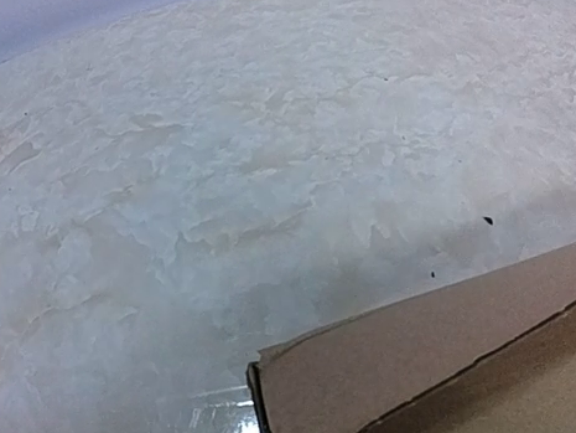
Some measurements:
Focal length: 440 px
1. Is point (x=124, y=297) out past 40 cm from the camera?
No
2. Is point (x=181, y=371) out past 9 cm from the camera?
Yes
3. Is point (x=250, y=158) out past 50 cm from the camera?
No
